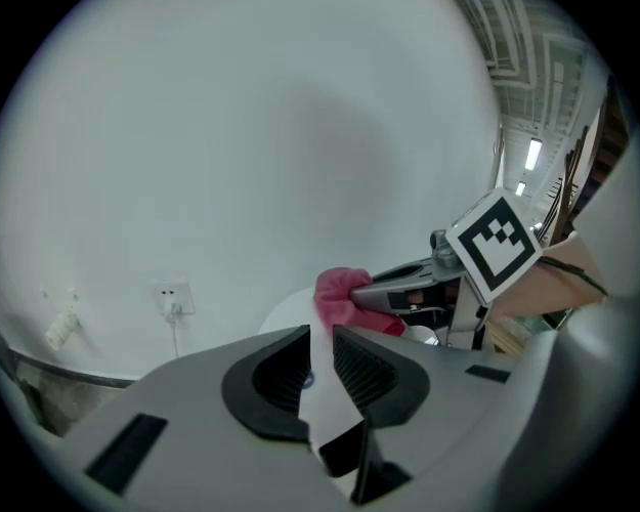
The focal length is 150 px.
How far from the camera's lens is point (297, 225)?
12.17 inches

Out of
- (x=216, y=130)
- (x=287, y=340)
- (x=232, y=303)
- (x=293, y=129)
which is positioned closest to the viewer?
(x=287, y=340)

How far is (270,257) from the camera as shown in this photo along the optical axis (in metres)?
0.310

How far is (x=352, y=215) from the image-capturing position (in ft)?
1.203

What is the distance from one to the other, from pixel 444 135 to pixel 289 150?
2.080 ft

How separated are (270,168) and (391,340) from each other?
0.282m

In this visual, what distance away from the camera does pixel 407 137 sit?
0.333 meters

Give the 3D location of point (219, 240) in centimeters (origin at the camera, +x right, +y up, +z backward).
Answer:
(-17.7, 2.8, -24.4)

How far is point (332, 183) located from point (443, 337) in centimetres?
31.5

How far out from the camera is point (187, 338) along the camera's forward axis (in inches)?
11.10

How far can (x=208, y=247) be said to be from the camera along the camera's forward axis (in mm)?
239

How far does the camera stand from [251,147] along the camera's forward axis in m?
0.205

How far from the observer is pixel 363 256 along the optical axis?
45.6 cm

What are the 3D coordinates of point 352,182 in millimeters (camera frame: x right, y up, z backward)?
(74, 166, -325)

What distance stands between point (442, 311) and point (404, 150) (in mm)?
431

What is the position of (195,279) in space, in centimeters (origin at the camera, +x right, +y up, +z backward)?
(-23.8, -4.5, -24.7)

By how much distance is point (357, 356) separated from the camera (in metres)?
0.080

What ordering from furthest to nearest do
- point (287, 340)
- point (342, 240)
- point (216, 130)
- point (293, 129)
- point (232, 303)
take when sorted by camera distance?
1. point (342, 240)
2. point (232, 303)
3. point (293, 129)
4. point (216, 130)
5. point (287, 340)

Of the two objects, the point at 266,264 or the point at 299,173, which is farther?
the point at 266,264

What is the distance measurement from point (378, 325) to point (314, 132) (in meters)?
0.330

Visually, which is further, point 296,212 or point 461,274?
point 296,212

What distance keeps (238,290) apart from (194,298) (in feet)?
0.309
